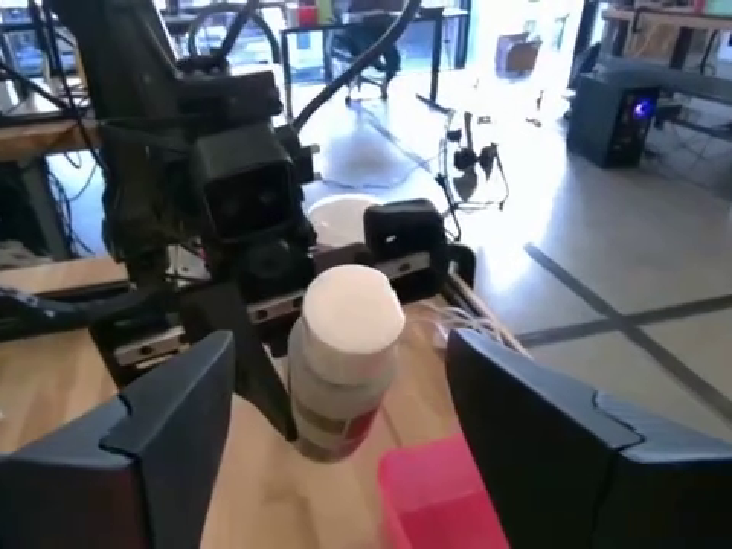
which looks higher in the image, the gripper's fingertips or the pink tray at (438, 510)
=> In the image, the gripper's fingertips appear higher than the pink tray at (438, 510).
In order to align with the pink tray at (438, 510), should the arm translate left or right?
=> Right, that's it.
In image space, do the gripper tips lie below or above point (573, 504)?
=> In the 2D image, the gripper tips are above point (573, 504).
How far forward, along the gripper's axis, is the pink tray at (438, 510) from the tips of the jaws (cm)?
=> Looks like 21 centimeters.
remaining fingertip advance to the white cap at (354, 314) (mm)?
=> 18 millimeters ahead.
